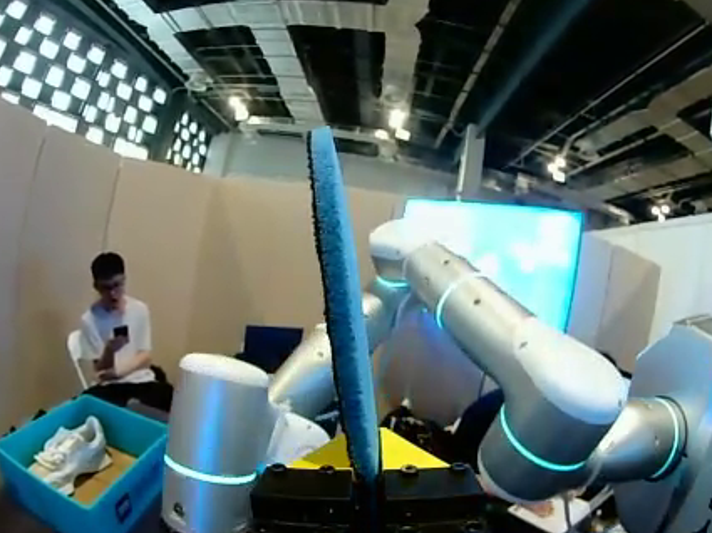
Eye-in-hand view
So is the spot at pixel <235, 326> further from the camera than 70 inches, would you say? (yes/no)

yes

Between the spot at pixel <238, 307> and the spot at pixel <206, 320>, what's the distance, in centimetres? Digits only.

32.0

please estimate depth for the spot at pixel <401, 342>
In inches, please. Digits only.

89.5

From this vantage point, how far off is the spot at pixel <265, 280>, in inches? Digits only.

99.1

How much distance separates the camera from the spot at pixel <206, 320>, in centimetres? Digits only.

259.8

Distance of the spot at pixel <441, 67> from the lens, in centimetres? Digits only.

472.2

